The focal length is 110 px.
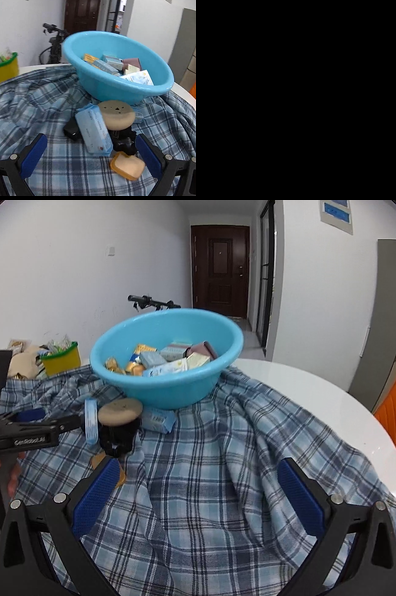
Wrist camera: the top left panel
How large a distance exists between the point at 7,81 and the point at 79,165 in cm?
29.6

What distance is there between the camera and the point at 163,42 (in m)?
1.332

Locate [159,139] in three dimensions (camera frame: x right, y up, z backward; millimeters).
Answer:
(148, -97, -209)

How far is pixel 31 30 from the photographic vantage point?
936 millimetres

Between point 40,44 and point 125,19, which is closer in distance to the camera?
point 125,19

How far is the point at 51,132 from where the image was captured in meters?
0.176

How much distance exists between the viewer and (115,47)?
373 millimetres

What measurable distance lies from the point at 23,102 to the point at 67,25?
4.005 metres

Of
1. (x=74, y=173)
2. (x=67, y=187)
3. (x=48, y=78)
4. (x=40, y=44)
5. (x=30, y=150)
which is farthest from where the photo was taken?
(x=40, y=44)

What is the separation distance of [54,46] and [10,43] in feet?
1.402

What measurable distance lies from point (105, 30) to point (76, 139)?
3.100 metres

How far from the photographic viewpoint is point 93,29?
132.43 inches

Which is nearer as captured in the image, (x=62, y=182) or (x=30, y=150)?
(x=30, y=150)

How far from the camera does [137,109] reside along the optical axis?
0.239 metres

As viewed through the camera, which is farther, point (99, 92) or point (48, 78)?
point (48, 78)

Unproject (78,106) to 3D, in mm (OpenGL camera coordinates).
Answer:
(-43, -19, -229)

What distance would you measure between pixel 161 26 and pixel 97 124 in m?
1.821

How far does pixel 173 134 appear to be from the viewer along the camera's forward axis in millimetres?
230

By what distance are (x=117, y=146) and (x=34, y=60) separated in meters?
1.528

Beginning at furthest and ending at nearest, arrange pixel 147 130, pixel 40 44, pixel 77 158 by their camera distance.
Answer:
1. pixel 40 44
2. pixel 147 130
3. pixel 77 158

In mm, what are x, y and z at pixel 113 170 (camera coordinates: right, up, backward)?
(29, -127, -153)

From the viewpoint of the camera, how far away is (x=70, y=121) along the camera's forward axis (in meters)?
0.186

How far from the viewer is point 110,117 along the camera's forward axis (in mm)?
181
